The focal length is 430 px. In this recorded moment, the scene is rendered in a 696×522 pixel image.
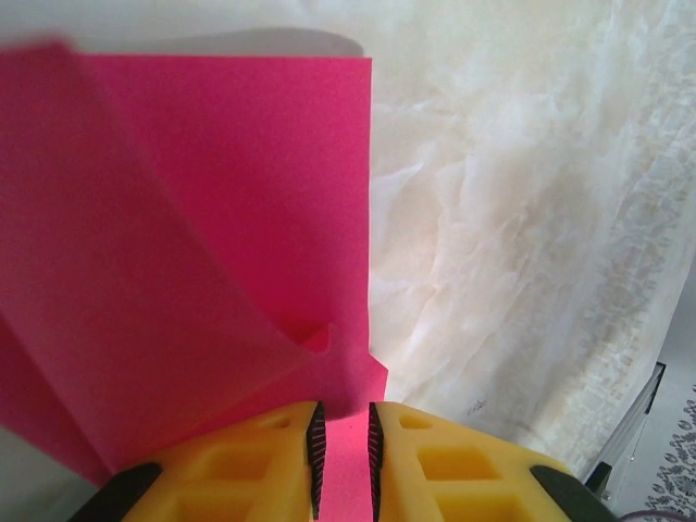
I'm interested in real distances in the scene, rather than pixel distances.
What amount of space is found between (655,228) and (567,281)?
0.478 ft

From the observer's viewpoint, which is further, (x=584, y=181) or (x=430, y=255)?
(x=584, y=181)

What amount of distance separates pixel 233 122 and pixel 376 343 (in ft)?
0.201

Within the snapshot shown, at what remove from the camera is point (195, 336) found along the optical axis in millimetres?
70

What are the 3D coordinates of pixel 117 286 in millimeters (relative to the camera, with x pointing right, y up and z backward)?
(-32, -3, -60)

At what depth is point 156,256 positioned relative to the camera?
0.204 ft

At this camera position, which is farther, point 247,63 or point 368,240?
point 368,240

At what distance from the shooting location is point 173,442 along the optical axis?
71 mm

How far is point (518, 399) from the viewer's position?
189 mm

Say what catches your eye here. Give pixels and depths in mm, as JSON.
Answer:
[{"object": "pink paper", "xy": [219, 218], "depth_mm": 67}]

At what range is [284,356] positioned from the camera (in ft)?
0.272

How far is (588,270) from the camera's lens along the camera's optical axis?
203 mm

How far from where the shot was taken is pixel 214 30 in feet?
0.183

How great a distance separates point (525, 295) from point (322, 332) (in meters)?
0.100

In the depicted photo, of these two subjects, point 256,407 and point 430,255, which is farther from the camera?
point 430,255

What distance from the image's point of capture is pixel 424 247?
0.340 feet

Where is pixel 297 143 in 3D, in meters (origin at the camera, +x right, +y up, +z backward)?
(-0.007, 0.020, -0.070)

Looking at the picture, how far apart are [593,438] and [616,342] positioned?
11.2 centimetres
